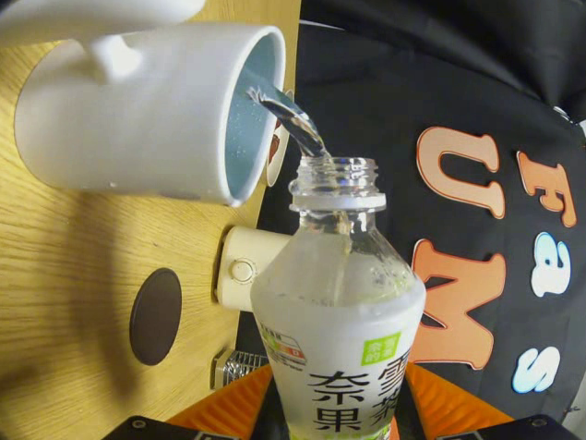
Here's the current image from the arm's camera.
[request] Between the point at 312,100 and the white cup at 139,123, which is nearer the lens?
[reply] The white cup at 139,123 sits closer.
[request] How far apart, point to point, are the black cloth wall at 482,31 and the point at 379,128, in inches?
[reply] They're about 25.7 inches apart.
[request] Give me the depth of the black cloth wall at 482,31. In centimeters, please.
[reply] Around 72.3 centimeters.
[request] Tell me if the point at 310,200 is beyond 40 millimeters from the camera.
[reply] yep
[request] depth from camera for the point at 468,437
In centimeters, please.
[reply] The point at 468,437 sits about 5.4 centimeters away.
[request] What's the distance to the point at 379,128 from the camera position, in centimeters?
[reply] Maybe 78.8 centimeters.
